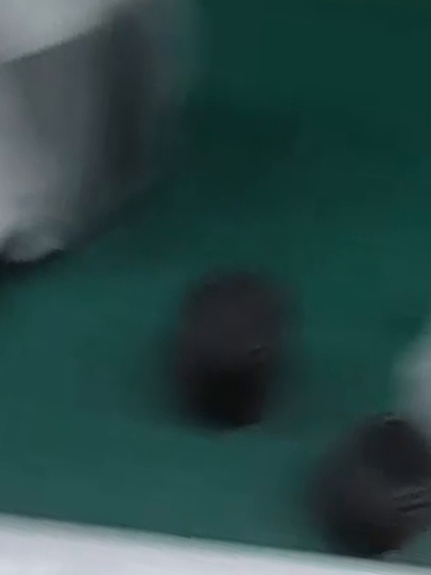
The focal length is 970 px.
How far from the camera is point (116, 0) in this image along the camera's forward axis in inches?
12.61

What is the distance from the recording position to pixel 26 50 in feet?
1.04

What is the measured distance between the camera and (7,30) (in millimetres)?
315

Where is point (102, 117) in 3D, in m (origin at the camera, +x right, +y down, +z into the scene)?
(-0.039, -0.059, 0.346)

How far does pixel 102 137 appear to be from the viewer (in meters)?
0.35

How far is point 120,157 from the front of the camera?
1.193 feet

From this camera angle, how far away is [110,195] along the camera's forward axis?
0.37 metres

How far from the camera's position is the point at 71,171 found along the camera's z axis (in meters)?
0.36

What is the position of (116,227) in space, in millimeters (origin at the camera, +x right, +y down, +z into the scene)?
(-39, -23, 388)

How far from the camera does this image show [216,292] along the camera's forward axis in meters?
0.36

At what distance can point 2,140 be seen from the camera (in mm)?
346
